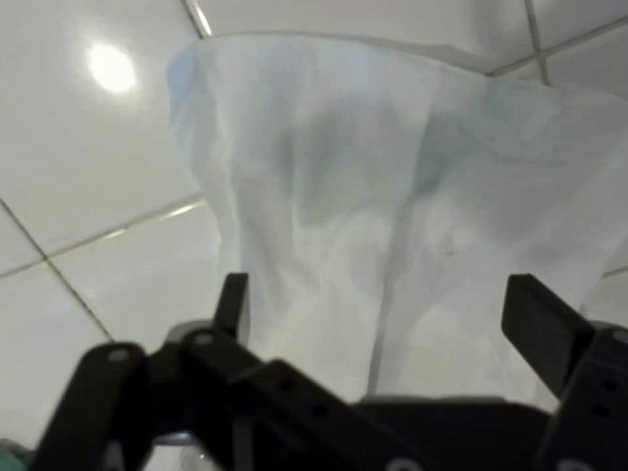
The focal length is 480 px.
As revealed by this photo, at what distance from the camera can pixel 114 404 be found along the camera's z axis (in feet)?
0.294

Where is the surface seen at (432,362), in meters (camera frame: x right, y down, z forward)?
(0.061, 0.067, 0.255)

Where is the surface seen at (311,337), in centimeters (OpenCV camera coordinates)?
(-0.1, 5.2, 24.3)

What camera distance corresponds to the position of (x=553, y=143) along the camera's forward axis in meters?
0.197

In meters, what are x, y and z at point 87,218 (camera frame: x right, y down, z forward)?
(-0.100, -0.008, 0.207)

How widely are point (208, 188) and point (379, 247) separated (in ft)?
0.263

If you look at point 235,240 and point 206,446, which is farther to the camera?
point 235,240

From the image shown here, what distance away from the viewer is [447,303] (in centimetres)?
23.5

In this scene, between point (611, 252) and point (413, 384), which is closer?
point (611, 252)

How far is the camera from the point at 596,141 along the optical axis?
0.646ft

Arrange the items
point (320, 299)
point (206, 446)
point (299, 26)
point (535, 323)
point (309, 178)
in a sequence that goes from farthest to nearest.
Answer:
point (320, 299), point (309, 178), point (299, 26), point (535, 323), point (206, 446)

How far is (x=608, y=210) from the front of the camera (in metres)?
0.212

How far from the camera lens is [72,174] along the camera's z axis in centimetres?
19.6

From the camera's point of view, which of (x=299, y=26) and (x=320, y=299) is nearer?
(x=299, y=26)

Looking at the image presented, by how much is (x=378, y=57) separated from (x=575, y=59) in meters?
0.073

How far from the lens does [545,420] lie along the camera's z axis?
9.2cm

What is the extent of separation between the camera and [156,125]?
0.188 meters

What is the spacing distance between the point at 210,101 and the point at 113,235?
0.077 m

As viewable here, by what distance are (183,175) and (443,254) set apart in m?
0.120

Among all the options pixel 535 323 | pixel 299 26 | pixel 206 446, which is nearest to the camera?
pixel 206 446

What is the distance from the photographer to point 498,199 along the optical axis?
20.8 cm

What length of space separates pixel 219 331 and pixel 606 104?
0.170m

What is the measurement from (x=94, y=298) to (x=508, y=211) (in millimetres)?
195
